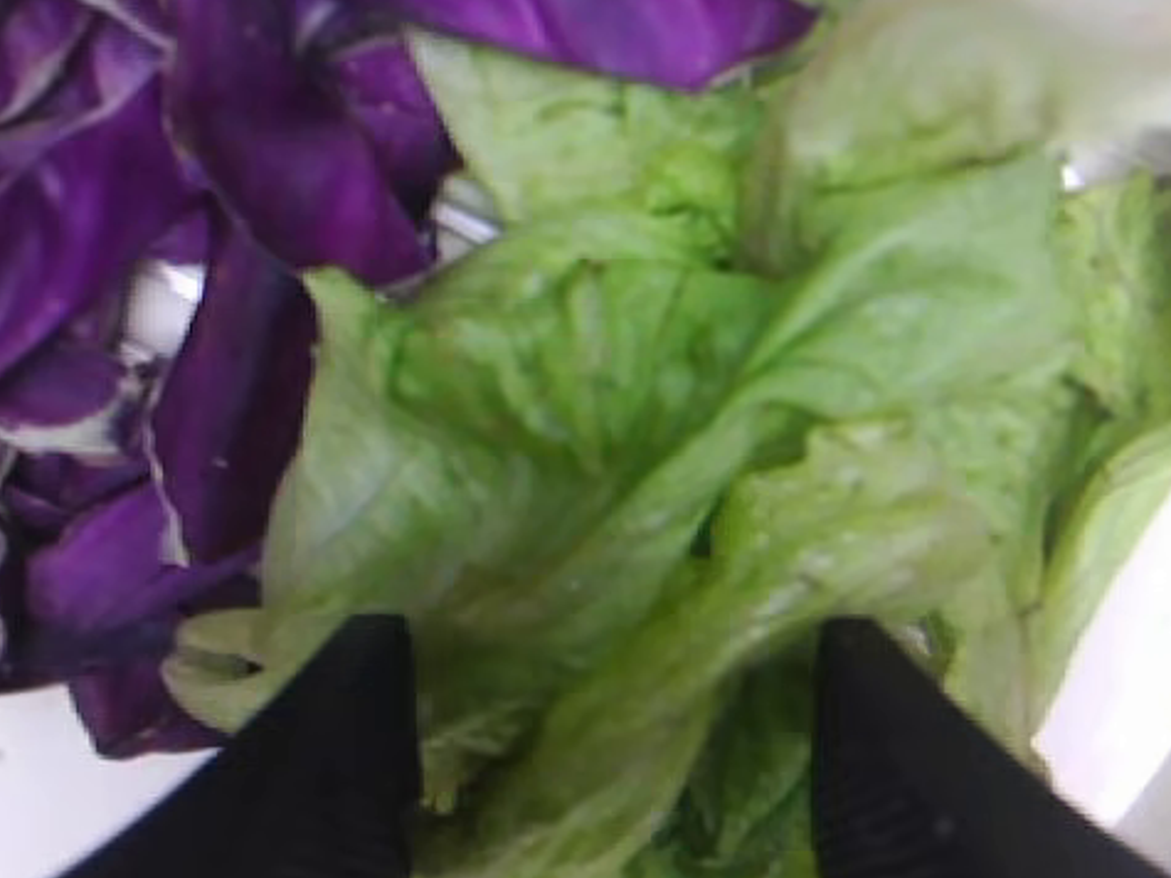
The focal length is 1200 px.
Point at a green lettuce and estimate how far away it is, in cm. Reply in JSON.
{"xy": [762, 381], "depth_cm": 10.8}
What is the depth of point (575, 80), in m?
0.126
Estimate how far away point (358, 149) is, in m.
0.125
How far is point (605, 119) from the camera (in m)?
0.127
